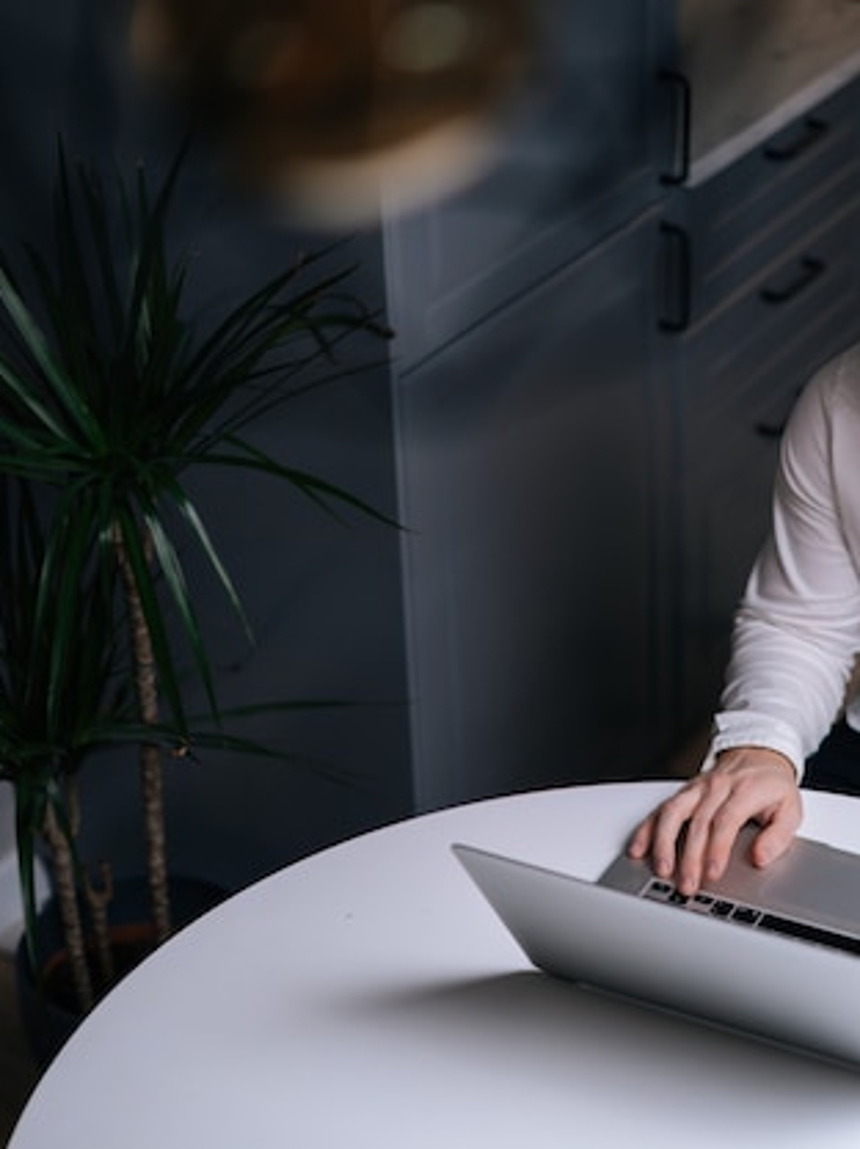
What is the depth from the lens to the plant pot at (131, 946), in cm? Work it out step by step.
Edge pixels: (37, 1067), (228, 889)
Actual size across the view ≈ 32.4 cm
Size in pixels = √((228 − 37)² + (1067 − 889)²) = 261 px
Focal length ≈ 2350 px
Depth = focal length × actual size ÷ size in pixels = 2350 × 32.4 ÷ 261 = 291.7 cm
